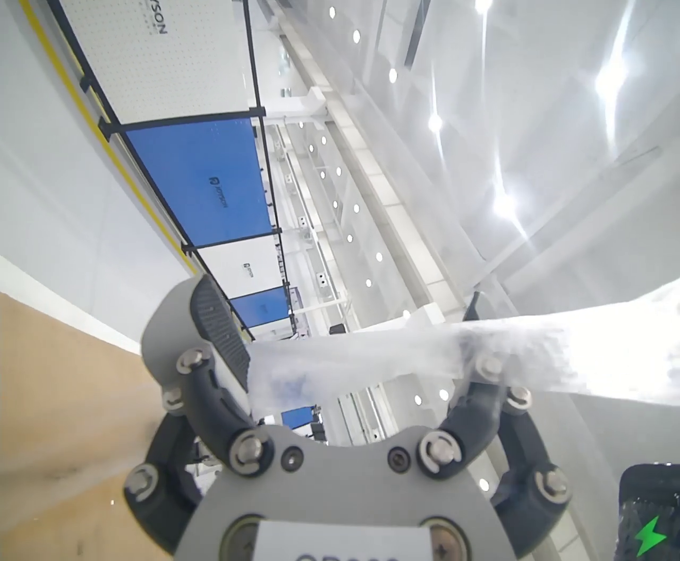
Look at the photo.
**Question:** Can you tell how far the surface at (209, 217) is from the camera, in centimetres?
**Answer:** About 268.8 cm.

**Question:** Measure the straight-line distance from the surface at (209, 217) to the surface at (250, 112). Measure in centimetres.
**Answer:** Roughly 120.6 cm.

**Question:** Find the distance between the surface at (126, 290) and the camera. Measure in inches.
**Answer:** It's 67.1 in away.

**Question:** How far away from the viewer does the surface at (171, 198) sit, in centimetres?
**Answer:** It's about 234.6 cm away.

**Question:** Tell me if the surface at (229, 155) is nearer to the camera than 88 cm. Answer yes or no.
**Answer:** No.

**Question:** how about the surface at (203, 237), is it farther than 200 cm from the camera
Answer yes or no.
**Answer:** Yes.

